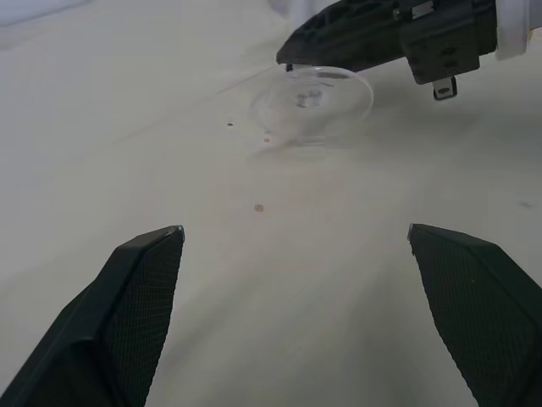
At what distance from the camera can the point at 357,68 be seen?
19.1 cm

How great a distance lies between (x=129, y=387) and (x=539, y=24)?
19.1 cm

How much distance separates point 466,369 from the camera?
2.96 inches

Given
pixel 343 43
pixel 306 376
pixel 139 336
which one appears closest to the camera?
pixel 139 336

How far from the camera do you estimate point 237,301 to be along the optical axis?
0.464ft

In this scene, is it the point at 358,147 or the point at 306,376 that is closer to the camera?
the point at 306,376

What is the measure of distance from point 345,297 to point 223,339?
51 mm

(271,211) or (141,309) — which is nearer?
(141,309)

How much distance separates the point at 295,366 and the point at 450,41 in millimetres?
150

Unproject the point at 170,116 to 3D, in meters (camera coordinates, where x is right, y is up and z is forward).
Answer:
(-0.076, 0.068, 0.253)

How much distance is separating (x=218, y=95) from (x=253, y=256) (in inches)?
6.18

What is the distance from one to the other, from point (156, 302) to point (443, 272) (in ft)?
0.235

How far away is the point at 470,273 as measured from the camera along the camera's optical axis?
0.074 metres

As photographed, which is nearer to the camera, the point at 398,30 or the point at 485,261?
the point at 485,261

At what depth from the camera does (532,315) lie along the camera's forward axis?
58mm

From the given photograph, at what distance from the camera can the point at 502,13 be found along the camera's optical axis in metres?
0.134

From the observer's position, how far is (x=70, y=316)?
2.37 inches

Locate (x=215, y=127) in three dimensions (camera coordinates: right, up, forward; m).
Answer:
(-0.039, 0.055, 0.236)

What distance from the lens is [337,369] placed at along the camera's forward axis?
117 millimetres

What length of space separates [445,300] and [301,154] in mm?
140

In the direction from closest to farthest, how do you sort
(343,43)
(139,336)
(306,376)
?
(139,336)
(306,376)
(343,43)

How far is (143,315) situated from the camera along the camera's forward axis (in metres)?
0.071

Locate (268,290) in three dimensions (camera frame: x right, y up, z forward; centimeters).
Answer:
(-0.1, -3.7, 14.6)
